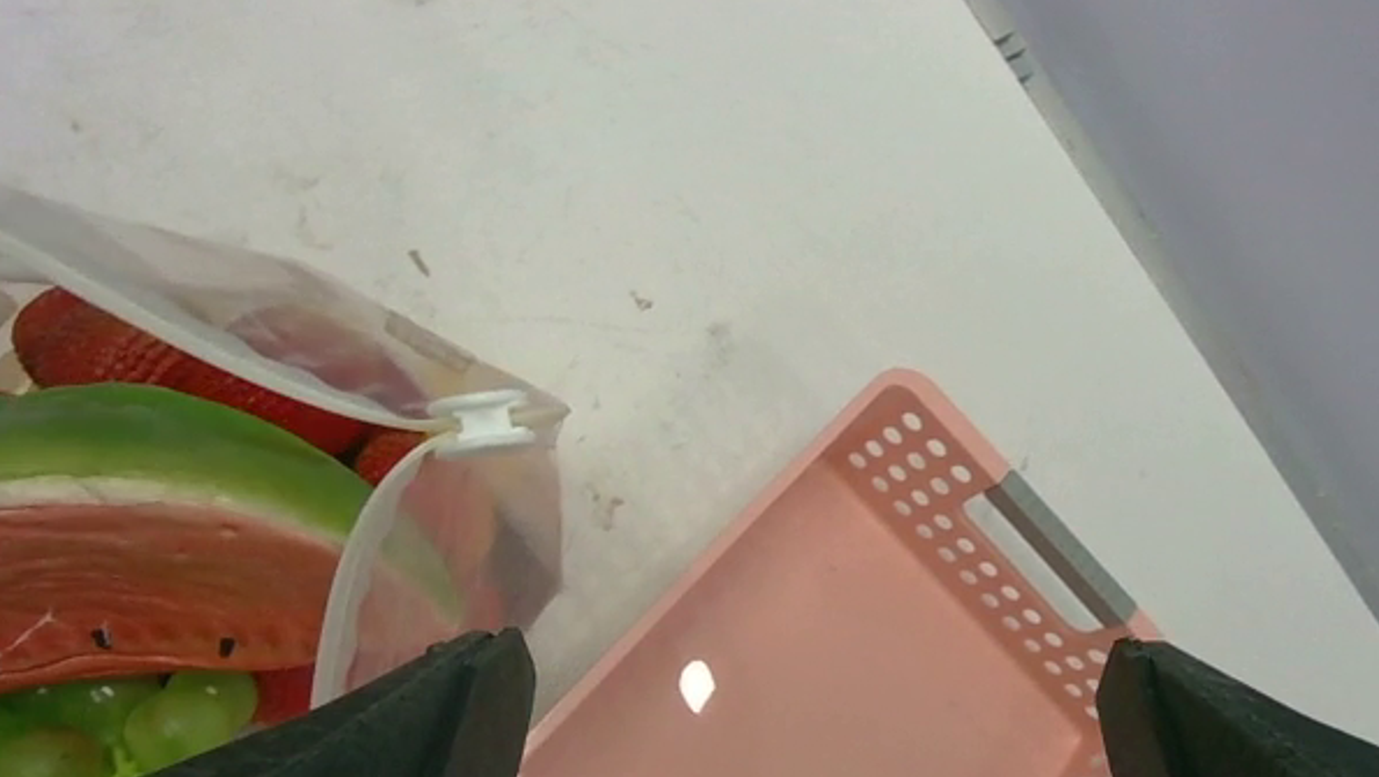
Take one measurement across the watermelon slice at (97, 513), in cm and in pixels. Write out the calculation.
Actual size ≈ 6.4 cm
Edge pixels: (78, 387), (123, 674)
Size in pixels = sqrt((123 - 78)^2 + (674 - 387)^2) = 291 px
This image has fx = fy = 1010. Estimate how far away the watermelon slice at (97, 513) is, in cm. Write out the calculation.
Distance from the camera = focal length * actual size / size in pixels = 1010 * 6.4 / 291 = 22.2 cm
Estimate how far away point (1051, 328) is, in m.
0.544
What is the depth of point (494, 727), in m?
0.137
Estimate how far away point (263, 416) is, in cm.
24.2
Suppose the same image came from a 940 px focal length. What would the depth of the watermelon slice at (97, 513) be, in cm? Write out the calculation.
Distance from the camera = focal length * actual size / size in pixels = 940 * 6.4 / 291 = 20.7 cm
